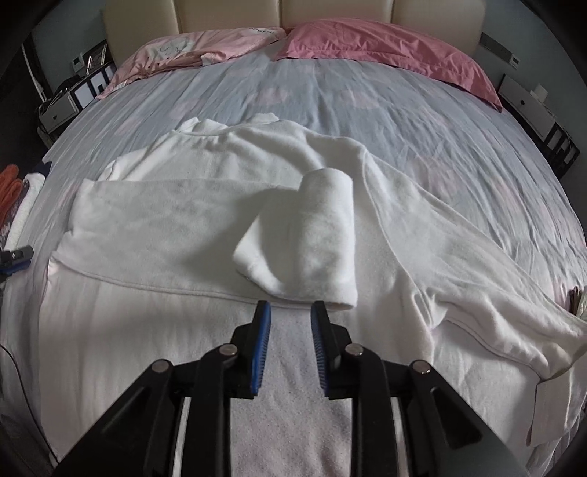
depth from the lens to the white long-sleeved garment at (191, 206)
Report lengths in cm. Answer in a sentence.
The camera's distance to the white long-sleeved garment at (191, 206) comes out to 19.9 centimetres.
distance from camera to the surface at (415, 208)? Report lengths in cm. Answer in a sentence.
The surface at (415, 208) lies at roughly 20.0 centimetres from the camera.
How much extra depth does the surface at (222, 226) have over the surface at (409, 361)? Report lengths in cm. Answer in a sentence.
Relative to the surface at (409, 361), the surface at (222, 226) is further back by 5.5 centimetres.
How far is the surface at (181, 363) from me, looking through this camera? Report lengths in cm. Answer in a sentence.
Relative to the camera, the surface at (181, 363) sits at a depth of 14.0 centimetres.
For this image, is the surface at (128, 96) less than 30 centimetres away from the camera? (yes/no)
no
